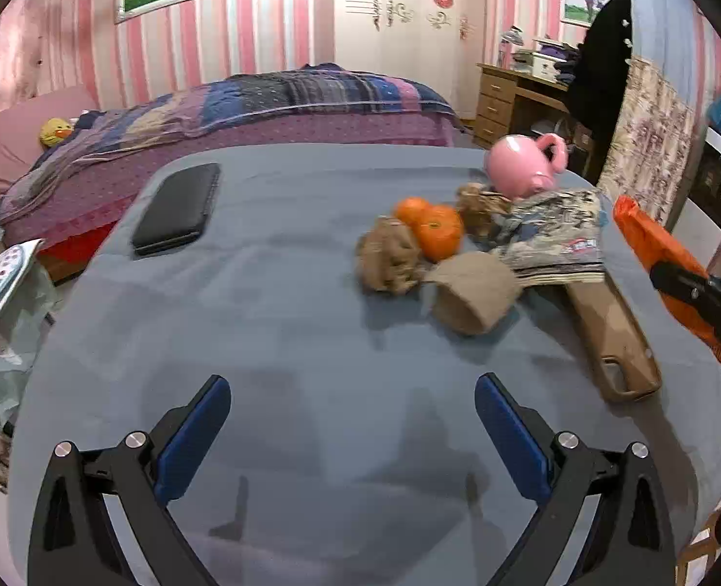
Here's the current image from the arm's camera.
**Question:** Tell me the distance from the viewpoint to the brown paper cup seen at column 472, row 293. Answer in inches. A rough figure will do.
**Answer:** 7

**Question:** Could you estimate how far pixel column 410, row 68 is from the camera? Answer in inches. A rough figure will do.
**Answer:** 83

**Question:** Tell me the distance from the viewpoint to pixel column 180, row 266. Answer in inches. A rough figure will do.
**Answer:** 8

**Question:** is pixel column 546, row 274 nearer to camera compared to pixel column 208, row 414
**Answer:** Nope.

